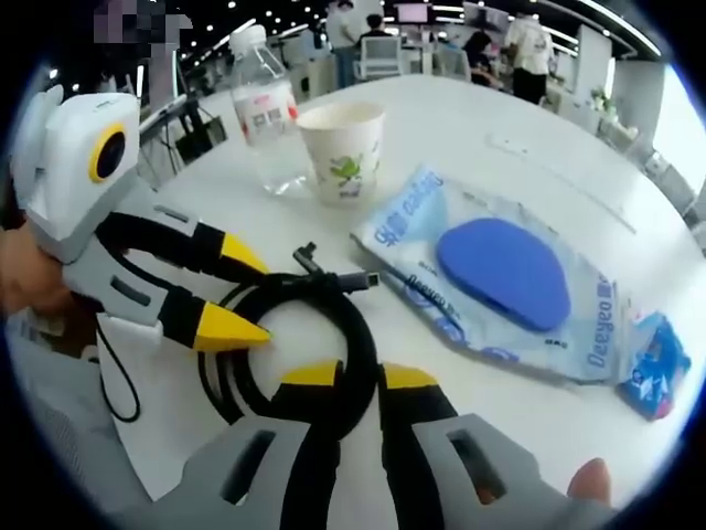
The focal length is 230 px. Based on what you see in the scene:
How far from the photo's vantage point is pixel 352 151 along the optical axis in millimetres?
157

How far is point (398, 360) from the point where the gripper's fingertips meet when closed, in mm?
13

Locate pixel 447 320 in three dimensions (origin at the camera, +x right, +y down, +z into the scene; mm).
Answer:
(53, 35, 127)

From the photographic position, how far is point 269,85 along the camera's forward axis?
14.6cm

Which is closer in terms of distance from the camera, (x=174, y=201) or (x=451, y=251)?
(x=451, y=251)

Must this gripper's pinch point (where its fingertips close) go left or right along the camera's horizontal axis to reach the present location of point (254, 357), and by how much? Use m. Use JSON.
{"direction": "left", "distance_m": 0.077}

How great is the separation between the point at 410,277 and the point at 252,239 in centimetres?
14.1

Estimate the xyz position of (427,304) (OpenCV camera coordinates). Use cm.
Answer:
(4.2, 2.6, 13.5)

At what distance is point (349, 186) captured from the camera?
7.18 inches

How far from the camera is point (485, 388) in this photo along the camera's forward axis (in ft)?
0.34

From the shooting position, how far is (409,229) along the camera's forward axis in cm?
16.4

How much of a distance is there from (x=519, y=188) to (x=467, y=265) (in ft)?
0.50

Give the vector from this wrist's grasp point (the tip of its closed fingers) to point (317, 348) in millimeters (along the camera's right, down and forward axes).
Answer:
(-35, -3, 4)

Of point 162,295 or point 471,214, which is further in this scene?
point 471,214

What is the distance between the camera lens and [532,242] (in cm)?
14.3

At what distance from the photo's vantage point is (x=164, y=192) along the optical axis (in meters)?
0.30

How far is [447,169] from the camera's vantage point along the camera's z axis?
0.23m

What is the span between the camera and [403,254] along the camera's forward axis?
0.499 feet

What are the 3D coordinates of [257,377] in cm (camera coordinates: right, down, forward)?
(-6.1, 7.1, 12.1)

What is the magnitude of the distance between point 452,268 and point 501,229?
5.7cm

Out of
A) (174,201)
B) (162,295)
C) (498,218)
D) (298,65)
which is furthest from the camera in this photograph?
(298,65)

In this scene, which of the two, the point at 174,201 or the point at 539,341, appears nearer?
the point at 539,341

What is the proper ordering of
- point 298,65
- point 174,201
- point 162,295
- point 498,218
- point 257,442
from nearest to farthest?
point 257,442 < point 162,295 < point 498,218 < point 174,201 < point 298,65

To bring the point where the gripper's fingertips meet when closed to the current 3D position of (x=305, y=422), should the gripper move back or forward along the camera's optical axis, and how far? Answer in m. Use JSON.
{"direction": "back", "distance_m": 0.069}

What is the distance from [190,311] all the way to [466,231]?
18.0cm

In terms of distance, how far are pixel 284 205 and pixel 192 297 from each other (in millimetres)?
141

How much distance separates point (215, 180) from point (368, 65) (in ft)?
8.81
